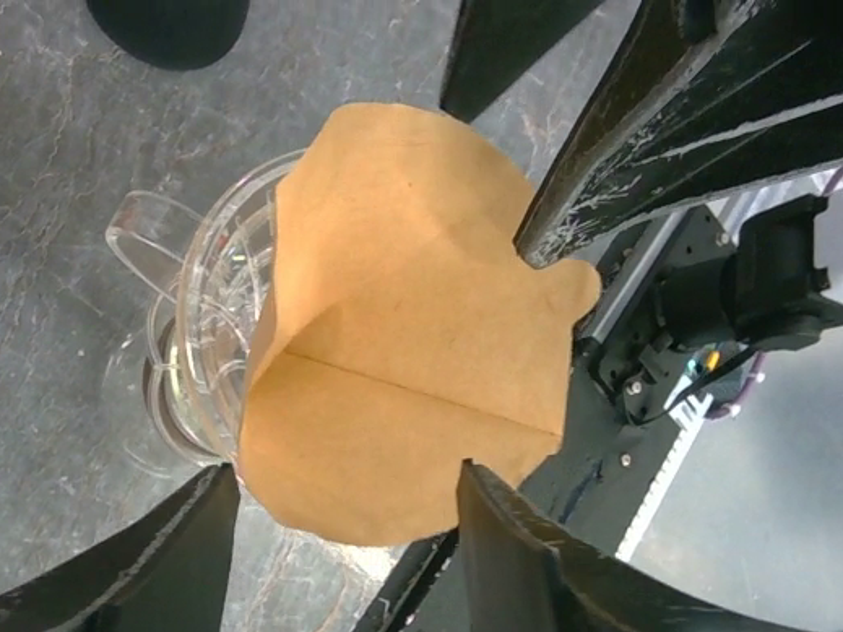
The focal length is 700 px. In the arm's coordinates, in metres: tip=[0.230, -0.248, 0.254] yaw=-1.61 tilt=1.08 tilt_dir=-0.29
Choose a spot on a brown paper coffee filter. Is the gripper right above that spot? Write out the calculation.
Brown paper coffee filter: pixel (411, 340)
Where the gripper would land: (308, 481)
Offset right in the picture ≈ 0.031 m
Offset up in the picture ≈ 0.038 m
Picture right, in the arm's axes = (cos(yaw), sin(yaw)) = (cos(-1.61), sin(-1.61)) = (-0.039, -0.999)
Picture up, in the arm's axes = (-sin(yaw), cos(yaw)) = (0.999, -0.039)
Move = offset right × picture right + offset up × picture up = 0.031 × (-0.039, -0.999) + 0.038 × (0.999, -0.039) = (0.037, -0.032) m
New position = tip + move = (0.230, -0.248) + (0.037, -0.032) = (0.267, -0.280) m
Length of the move = √(0.037² + (-0.032)²) = 0.049 m
Lined up (within 0.02 m)? 0.049 ≥ 0.02, so no
